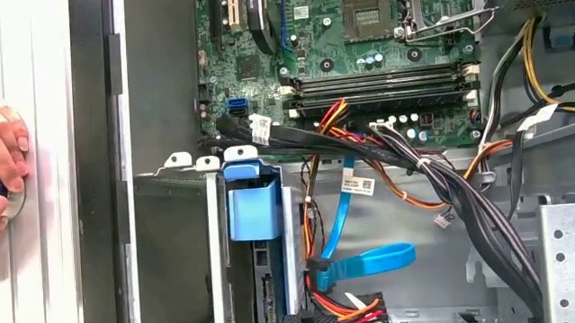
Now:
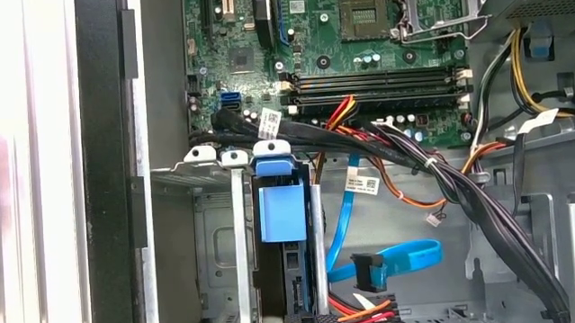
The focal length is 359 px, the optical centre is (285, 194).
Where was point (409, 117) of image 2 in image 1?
[412, 116]
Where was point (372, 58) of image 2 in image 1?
[374, 59]
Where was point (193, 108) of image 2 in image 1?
[203, 115]
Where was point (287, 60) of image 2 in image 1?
[292, 65]
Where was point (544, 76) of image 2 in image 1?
[568, 66]
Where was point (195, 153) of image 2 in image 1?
[174, 159]
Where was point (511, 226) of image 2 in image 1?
[502, 228]
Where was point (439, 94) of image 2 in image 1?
[443, 92]
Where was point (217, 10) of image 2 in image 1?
[224, 21]
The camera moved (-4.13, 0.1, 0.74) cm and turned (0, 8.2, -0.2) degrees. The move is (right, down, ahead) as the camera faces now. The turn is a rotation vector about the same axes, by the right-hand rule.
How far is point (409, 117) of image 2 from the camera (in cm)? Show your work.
Match in image 1: (412, 116)
Lens distortion: small
With the camera's turn undone = (412, 116) rotated by (0, -8.2, 0.2) degrees = (357, 119)
Parallax in x = 357 - 409 = -52 px
Pixels from centre = 357 - 285 = 72 px
Depth = (focal length * move right - pixels from centre * move ahead) / parallax = (359 * (-4.13) - 72 * 0.74) / (-52) = (-1482.67 - 53.28) / (-52) = -1535.95 / (-52) = 29.5 cm
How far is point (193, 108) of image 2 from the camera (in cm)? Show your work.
Match in image 1: (203, 115)
Lens distortion: small
With the camera's turn undone = (203, 115) rotated by (0, -8.2, 0.2) degrees = (147, 111)
Parallax in x = 147 - 193 = -46 px
Pixels from centre = 147 - 285 = -138 px
Depth = (focal length * move right - pixels from centre * move ahead) / parallax = (359 * (-4.13) - (-138) * 0.74) / (-46) = (-1482.67 - (-102.12)) / (-46) = -1380.55 / (-46) = 30.0 cm
